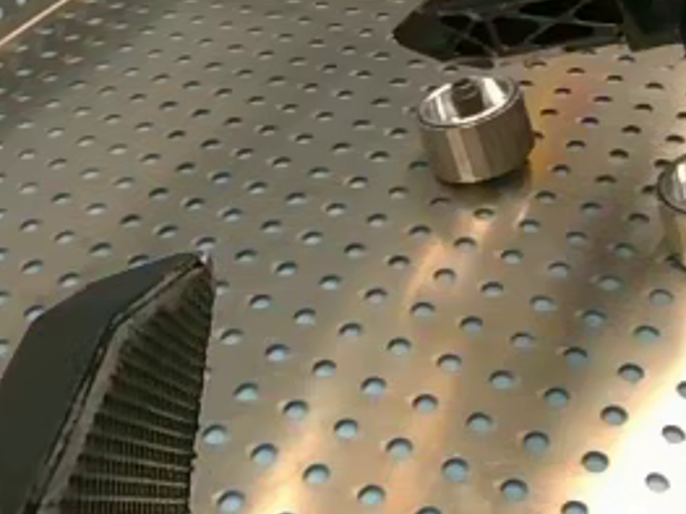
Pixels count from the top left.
farther from camera: the point at <439, 272> than the point at <110, 288>? Return JSON. -> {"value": true}
the point at <486, 504> or the point at <249, 217> nearer to camera
Return JSON. -> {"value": "point at <486, 504>"}
How do the point at <611, 395> and the point at <311, 257> compare, which is closer to the camera? Return JSON. -> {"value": "point at <611, 395>"}
Let me check the distance from the point at <611, 395> to the point at <110, 288>. Answer in centimeters. Return JSON. -> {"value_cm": 19.0}
Kindly provide the distance between the point at <311, 257> and the point at <486, 504>. Answer in centimeters. Return JSON. -> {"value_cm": 9.9}
Could you check if the point at <470, 403> is closer to the camera than 10 cm? Return JSON. -> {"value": false}
Find the distance between the point at <249, 217> and the point at <470, 403>. Answer in centimeters. Return JSON. -> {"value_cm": 10.2}
